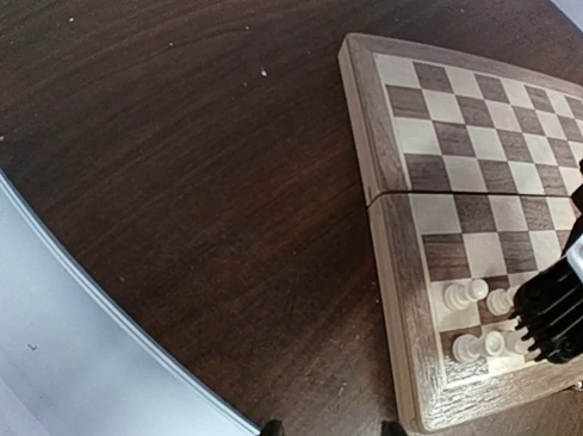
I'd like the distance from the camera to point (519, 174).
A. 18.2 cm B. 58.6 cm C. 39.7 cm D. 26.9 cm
D
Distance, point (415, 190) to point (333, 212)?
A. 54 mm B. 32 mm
A
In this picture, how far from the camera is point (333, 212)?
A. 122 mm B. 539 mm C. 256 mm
C
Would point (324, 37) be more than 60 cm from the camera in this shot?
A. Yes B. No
B
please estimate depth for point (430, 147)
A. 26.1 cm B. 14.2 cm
A
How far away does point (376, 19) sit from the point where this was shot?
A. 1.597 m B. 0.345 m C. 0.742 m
B
